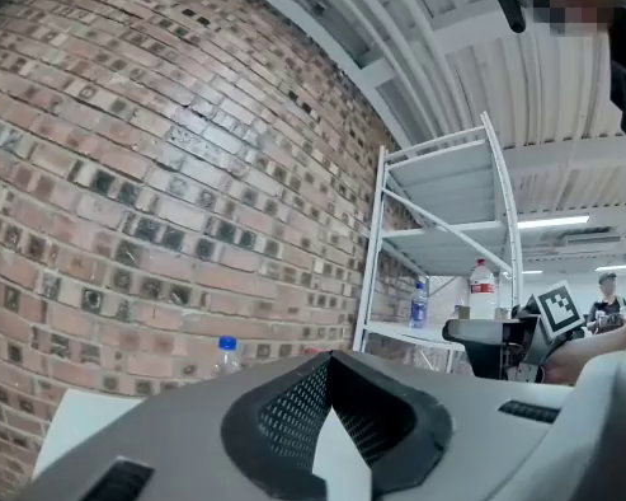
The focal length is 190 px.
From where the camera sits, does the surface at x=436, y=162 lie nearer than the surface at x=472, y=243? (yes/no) No
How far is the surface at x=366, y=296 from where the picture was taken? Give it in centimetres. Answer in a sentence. Relative to the camera, the surface at x=366, y=296 sits at a depth of 80.4 cm.
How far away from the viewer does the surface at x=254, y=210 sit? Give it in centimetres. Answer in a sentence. From where the picture was taken, the surface at x=254, y=210 is about 55.8 cm away.
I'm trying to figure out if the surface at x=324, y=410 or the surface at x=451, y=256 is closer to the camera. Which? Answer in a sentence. Out of the surface at x=324, y=410 and the surface at x=451, y=256, closest to the camera is the surface at x=324, y=410.
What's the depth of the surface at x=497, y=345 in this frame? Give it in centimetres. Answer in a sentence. In this image, the depth of the surface at x=497, y=345 is roughly 16.0 cm.
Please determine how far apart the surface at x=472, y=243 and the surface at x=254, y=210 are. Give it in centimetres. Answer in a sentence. The Euclidean distance from the surface at x=472, y=243 to the surface at x=254, y=210 measures 73.5 cm.
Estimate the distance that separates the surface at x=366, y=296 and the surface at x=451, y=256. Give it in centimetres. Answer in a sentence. Between the surface at x=366, y=296 and the surface at x=451, y=256, the distance is 57.6 cm.
